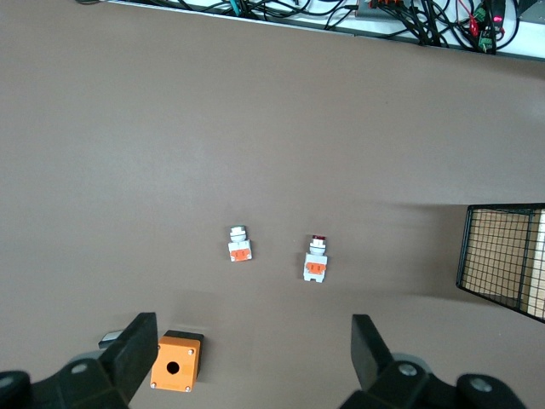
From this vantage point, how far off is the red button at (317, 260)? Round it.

around 58 cm

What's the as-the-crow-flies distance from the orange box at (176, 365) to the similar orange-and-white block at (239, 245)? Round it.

around 23 cm

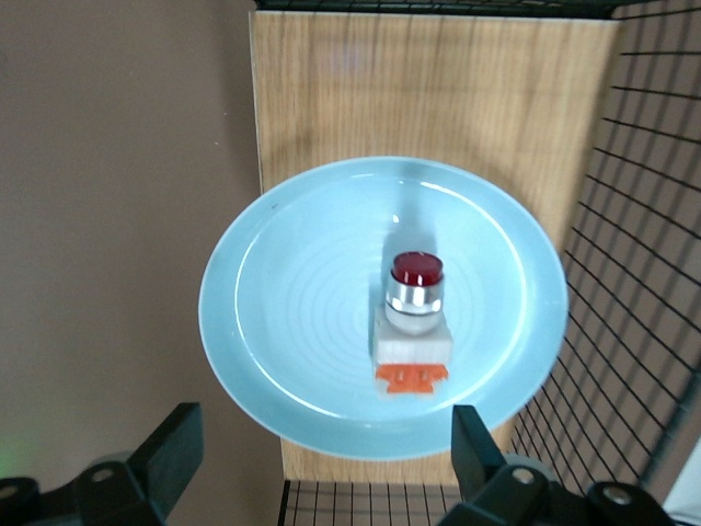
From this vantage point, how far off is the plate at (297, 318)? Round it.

around 24 cm

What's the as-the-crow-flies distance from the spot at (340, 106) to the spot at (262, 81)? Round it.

around 3 cm

